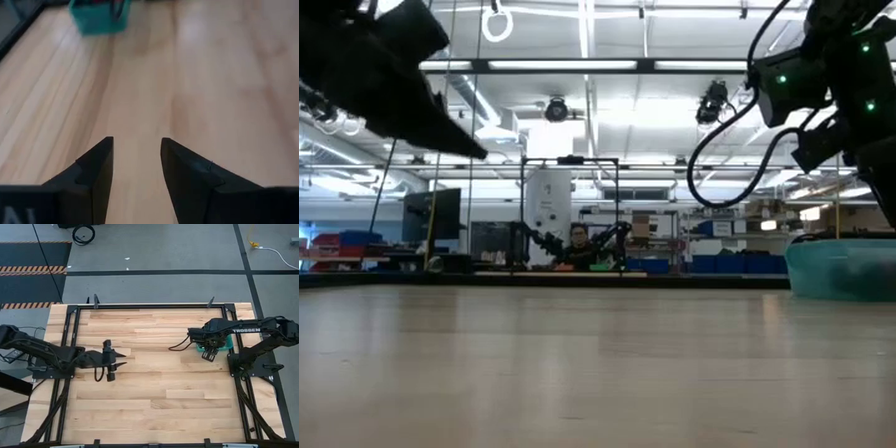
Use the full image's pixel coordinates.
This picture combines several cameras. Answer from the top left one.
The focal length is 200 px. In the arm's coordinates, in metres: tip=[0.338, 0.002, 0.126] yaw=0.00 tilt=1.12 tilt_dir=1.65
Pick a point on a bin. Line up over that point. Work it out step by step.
Bin: pixel (99, 15)
Going straight down, the gripper lands at: (153, 222)
Gap right in the picture ≈ -0.071 m
Gap up in the picture ≈ 0.394 m
Picture right, in the arm's axes = (cos(yaw), sin(yaw)) = (cos(0.00), sin(0.00)) = (1.000, 0.000)
Picture up, in the arm's axes = (-sin(yaw), cos(yaw)) = (0.000, 1.000)
Move = gap right · picture right + gap up · picture up = -0.071 · (1.000, 0.000) + 0.394 · (0.000, 1.000) = (-0.071, 0.394) m
New position = tip + move = (0.338, 0.002) + (-0.071, 0.394) = (0.267, 0.396) m
Length of the move = √((-0.071)² + 0.394²) = 0.400 m
Lined up before the move (within 0.02 m)? 0.400 ≥ 0.02, so no
